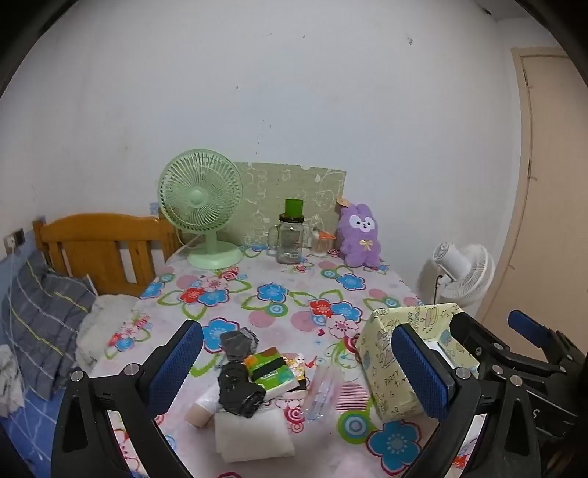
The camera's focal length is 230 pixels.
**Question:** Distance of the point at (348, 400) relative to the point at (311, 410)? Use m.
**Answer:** Just about 0.062 m.

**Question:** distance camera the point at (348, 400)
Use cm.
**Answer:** Roughly 27.7 cm.

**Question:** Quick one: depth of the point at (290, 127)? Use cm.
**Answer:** 63.3 cm.

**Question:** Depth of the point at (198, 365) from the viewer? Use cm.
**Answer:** Maybe 30.8 cm.

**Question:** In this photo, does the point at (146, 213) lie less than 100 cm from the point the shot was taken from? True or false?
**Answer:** true

